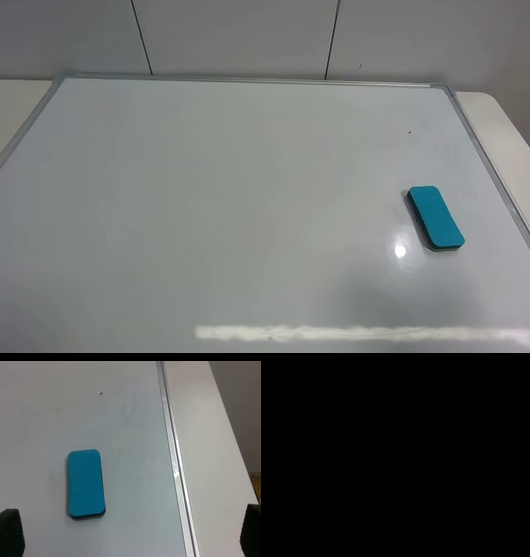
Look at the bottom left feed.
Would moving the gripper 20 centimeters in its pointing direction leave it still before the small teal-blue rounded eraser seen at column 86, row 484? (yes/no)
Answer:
Yes
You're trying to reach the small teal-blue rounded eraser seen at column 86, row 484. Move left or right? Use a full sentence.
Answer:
To center on the small teal-blue rounded eraser seen at column 86, row 484, the arm must translate left.
